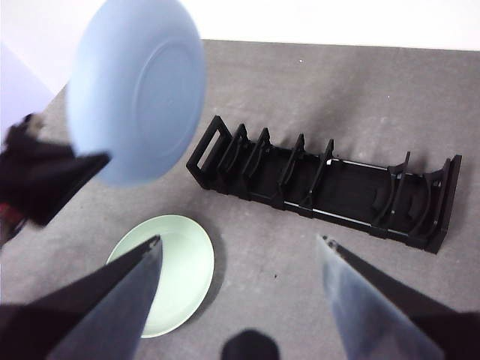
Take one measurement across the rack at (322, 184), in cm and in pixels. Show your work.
Actual size ≈ 40.5 cm
Edges: (192, 153), (452, 205)
Size in pixels = √((452 − 192)² + (205 − 153)²) = 265 px
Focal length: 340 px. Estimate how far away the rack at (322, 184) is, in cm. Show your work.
Distance from the camera = focal length × actual size / size in pixels = 340 × 40.5 / 265 = 52.0 cm
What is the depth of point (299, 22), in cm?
75.4
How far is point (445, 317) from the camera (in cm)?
6.7
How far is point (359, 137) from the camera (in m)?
0.614
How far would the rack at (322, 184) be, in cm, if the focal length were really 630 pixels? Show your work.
Distance from the camera = focal length × actual size / size in pixels = 630 × 40.5 / 265 = 96.3 cm
